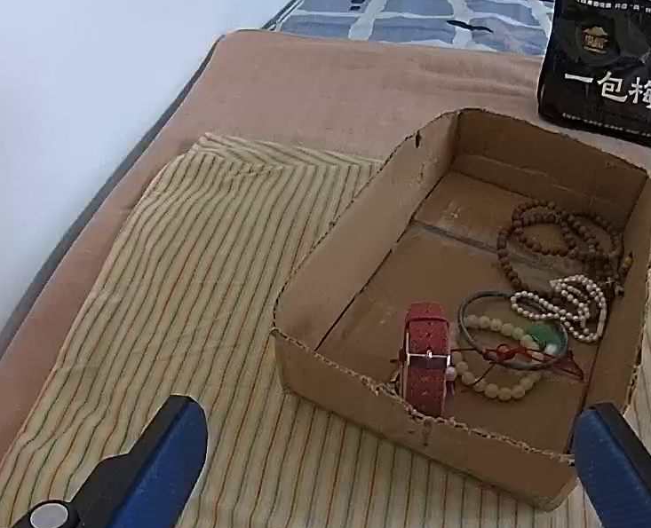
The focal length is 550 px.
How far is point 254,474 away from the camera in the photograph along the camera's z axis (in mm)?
266

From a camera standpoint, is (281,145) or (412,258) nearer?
(412,258)

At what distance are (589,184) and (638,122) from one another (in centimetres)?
18.1

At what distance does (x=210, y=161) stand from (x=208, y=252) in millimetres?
112

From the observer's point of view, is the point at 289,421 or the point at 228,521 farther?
the point at 289,421

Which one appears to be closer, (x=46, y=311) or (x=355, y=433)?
(x=355, y=433)

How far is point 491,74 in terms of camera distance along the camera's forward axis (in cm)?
60.7

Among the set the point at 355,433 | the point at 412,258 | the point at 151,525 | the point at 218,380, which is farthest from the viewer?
the point at 412,258

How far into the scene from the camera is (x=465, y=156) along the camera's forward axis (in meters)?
0.430

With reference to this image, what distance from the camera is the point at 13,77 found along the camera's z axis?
327mm

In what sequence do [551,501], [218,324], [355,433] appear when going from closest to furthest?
[551,501] < [355,433] < [218,324]

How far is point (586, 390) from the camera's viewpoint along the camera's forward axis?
0.287m

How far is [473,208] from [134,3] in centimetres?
36.5

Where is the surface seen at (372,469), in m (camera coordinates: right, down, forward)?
(0.022, 0.105, 0.266)

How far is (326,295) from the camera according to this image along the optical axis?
31.2cm

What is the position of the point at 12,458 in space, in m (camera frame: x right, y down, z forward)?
(-0.182, 0.109, 0.263)

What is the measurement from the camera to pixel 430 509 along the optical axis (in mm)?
249

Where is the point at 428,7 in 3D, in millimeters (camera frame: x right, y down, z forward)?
(167, -438, 851)

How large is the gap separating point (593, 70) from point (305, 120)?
29.5cm

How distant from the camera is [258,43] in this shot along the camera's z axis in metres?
0.654

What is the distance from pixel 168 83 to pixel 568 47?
0.422 m

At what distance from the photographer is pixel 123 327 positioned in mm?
341

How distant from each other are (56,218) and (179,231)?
112 mm
